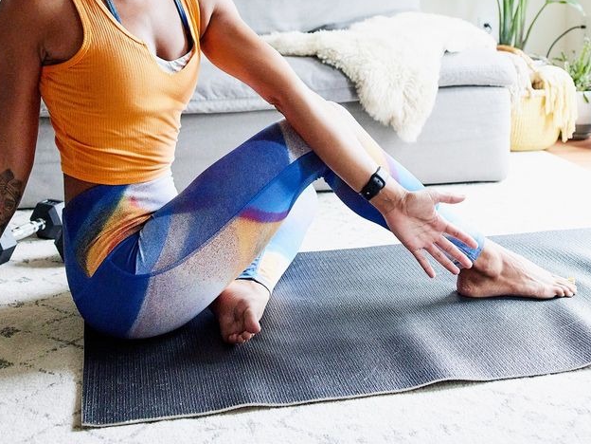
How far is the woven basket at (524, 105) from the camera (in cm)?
317.2
